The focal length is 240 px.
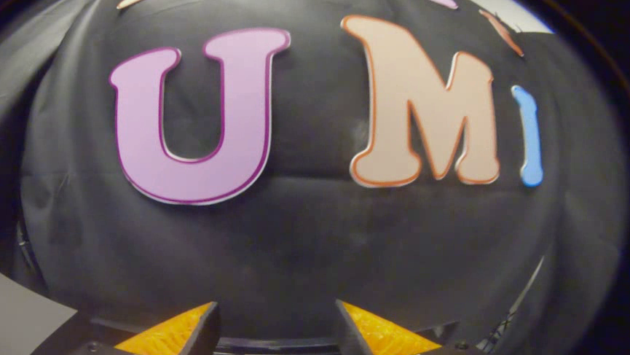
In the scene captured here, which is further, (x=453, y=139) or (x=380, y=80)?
(x=453, y=139)

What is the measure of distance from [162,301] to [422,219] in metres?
0.496

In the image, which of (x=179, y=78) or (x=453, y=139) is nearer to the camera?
(x=179, y=78)

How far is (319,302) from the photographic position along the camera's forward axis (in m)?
0.349

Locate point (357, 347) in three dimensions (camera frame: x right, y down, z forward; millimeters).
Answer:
(24, 89, 84)

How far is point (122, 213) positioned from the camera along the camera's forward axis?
305mm

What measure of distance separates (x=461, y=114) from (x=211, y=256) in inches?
18.91

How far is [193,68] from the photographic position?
282mm

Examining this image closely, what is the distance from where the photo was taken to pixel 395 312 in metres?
0.368

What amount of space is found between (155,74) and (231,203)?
0.877 feet

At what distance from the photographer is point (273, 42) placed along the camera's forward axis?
0.917 ft

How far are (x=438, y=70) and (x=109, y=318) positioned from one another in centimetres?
89.7

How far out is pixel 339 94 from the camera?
0.300m

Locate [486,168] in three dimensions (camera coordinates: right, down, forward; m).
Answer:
(0.312, -0.035, 0.353)

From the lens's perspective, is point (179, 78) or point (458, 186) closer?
point (179, 78)

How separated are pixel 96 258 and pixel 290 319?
42.1 centimetres

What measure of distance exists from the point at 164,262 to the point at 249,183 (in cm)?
22.2

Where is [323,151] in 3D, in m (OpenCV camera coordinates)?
(0.012, -0.039, 0.312)

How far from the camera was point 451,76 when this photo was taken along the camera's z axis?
31.8 centimetres

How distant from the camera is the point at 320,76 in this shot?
0.968 ft

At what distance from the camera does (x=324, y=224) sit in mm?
330
